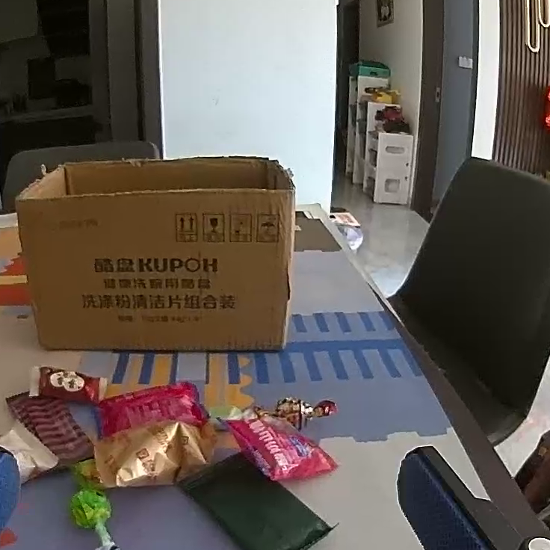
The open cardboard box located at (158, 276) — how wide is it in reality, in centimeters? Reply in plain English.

The open cardboard box located at (158, 276) measures 23.1 cm across.

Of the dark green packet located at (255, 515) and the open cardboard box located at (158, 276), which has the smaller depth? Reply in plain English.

Comparing the dark green packet located at (255, 515) and the open cardboard box located at (158, 276), the smaller distance from the camera belongs to the dark green packet.

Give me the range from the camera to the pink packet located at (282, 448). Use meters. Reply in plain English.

The pink packet located at (282, 448) is at a depth of 0.271 m.

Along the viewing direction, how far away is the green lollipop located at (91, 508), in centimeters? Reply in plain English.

The depth of the green lollipop located at (91, 508) is 24.6 cm.

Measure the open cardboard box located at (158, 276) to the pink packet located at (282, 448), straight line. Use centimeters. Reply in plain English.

distance from the open cardboard box located at (158, 276) to the pink packet located at (282, 448) is roughly 18.2 cm

